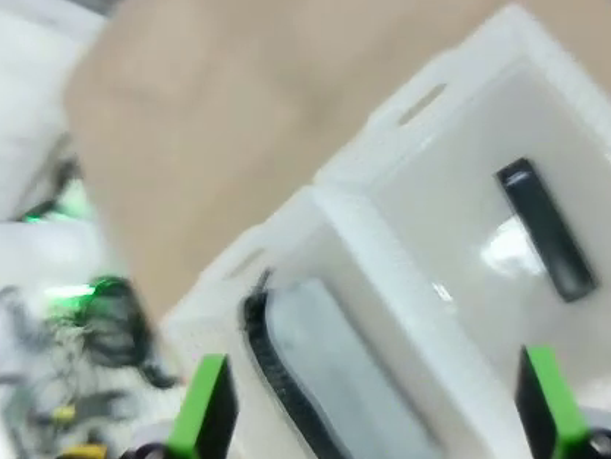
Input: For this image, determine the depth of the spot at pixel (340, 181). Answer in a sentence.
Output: The spot at pixel (340, 181) lies at roughly 17.2 in from the camera.
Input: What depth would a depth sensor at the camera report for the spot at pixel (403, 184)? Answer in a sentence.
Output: Relative to the camera, the spot at pixel (403, 184) sits at a depth of 18.1 in.
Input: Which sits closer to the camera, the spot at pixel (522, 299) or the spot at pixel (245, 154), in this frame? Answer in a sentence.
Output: Out of the spot at pixel (522, 299) and the spot at pixel (245, 154), closest to the camera is the spot at pixel (522, 299).
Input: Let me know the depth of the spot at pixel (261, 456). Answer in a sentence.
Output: Looking through the camera, the spot at pixel (261, 456) is about 18.6 in away.
